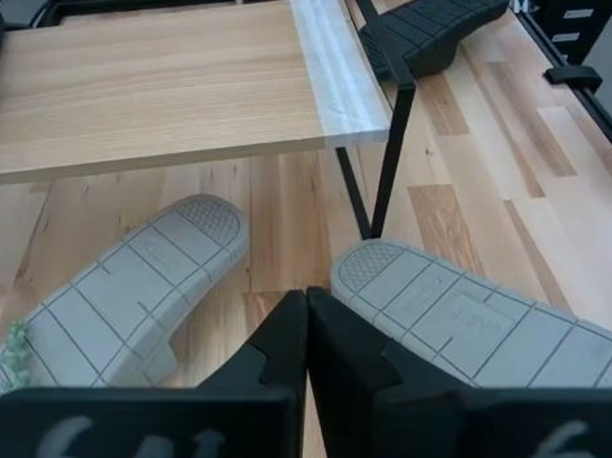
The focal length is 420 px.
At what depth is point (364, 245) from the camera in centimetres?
36.1

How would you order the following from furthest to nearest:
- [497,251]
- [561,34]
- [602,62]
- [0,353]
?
[561,34]
[602,62]
[497,251]
[0,353]

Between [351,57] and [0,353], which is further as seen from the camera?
[351,57]

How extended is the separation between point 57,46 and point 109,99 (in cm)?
10.9

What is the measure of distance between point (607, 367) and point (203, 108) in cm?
30.3

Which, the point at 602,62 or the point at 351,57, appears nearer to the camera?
the point at 351,57

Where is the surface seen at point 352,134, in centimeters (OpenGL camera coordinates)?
(3.0, 6.2, -27.9)

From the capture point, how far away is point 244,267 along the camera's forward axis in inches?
14.99

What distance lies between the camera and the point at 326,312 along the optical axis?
3.50 inches

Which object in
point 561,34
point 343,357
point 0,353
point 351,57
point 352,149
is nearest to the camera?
point 343,357

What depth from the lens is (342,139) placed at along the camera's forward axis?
0.922 ft

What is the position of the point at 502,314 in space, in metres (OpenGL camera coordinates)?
(0.132, -0.058, -0.296)

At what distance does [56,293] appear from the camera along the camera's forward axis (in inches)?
11.81

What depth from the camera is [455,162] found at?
1.542 ft

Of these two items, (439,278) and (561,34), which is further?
(561,34)

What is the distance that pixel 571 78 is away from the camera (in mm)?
550

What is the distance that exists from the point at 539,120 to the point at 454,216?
194 millimetres

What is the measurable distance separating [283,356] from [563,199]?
1.484ft

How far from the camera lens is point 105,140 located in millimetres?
277

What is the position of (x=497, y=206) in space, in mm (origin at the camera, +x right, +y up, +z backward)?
(186, 22, -430)

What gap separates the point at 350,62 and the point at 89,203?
305 millimetres

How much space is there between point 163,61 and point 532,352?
341 millimetres

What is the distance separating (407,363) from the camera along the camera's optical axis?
6.7 cm
